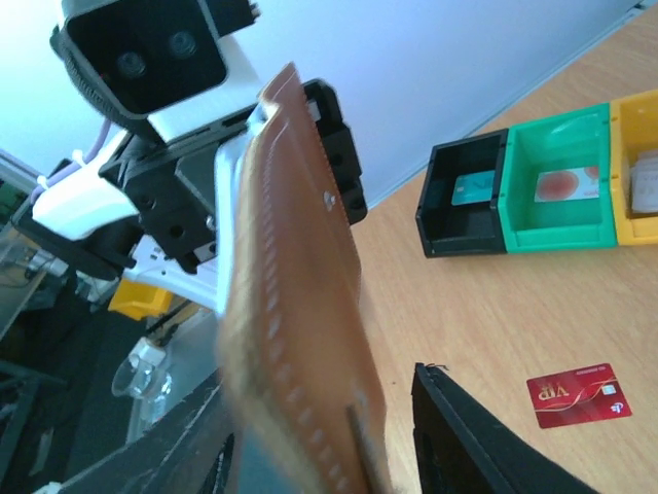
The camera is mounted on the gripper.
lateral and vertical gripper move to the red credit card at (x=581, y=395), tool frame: right: 26.5 cm, down: 25.4 cm
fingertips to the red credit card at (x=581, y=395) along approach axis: 24.0 cm
